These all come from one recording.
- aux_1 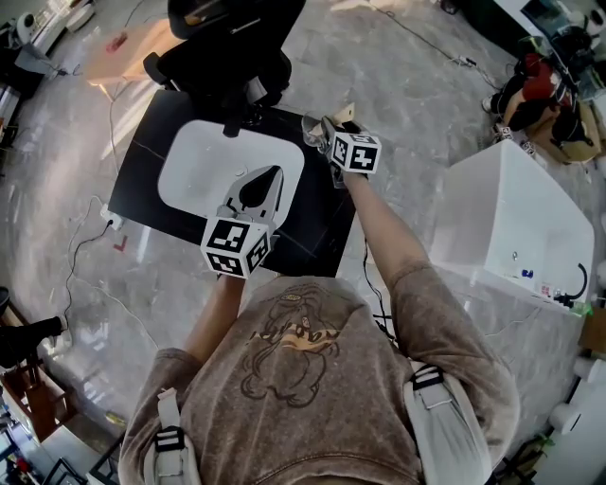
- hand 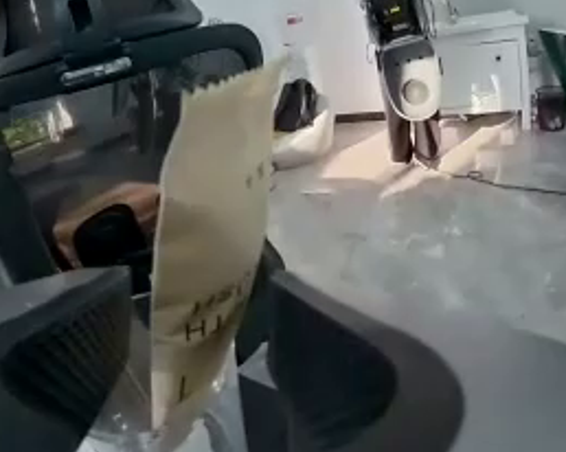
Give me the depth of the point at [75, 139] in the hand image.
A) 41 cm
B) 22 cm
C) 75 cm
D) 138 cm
A
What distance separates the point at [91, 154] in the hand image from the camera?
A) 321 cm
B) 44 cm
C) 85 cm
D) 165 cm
B
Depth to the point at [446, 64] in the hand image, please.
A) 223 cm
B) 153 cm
A
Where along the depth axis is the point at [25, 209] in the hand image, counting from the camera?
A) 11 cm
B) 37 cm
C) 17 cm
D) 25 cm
D
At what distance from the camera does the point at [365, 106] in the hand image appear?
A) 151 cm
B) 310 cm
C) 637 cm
B
